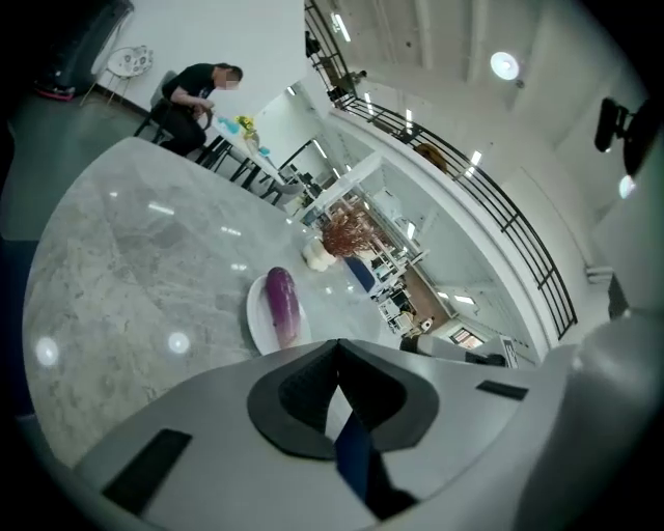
What's the camera depth reading for point (218, 339)? Tell me briefly.
Depth: 15.6 cm.
is point (467, 210) behind point (288, 223) depth-wise
yes
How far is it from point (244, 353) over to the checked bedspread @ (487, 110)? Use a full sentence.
This image doesn't seem to have a checked bedspread in it.
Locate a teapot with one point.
I can't answer that: there isn't a teapot in the photo.
